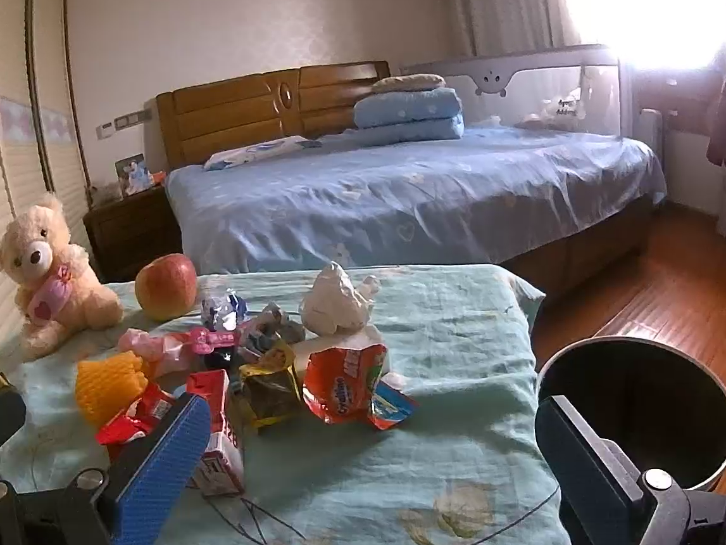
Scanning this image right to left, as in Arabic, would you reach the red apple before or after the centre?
after
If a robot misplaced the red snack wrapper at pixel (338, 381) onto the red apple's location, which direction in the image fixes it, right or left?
right
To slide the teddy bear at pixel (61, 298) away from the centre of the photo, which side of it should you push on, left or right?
right
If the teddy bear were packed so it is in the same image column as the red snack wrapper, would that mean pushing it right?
yes
